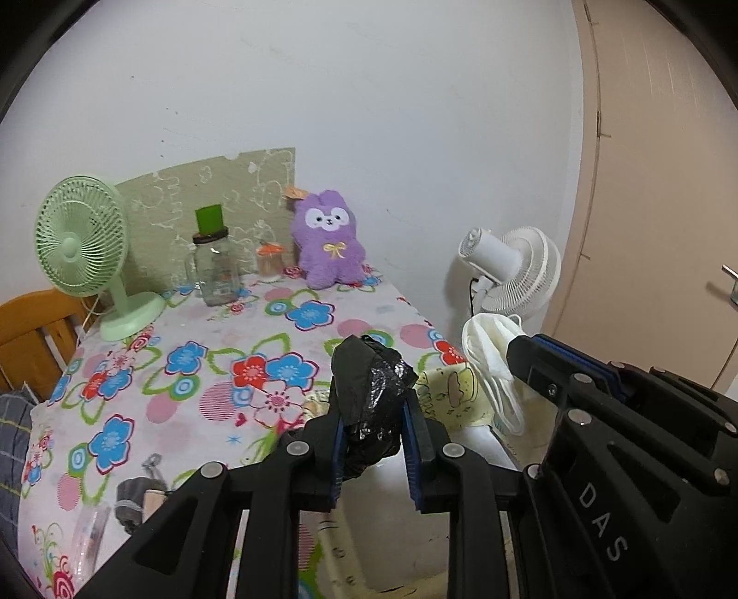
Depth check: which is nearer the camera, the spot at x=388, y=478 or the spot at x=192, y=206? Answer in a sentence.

The spot at x=388, y=478 is closest.

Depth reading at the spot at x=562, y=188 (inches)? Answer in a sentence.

Its depth is about 34 inches.

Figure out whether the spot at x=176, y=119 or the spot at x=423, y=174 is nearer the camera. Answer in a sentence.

The spot at x=176, y=119 is in front.

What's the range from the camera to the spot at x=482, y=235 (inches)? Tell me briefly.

Roughly 25 inches.

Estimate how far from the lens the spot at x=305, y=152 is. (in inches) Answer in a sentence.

The camera is 21 inches from the spot at x=305, y=152.

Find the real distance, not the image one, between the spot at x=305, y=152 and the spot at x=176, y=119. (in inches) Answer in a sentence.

That's roughly 12 inches.

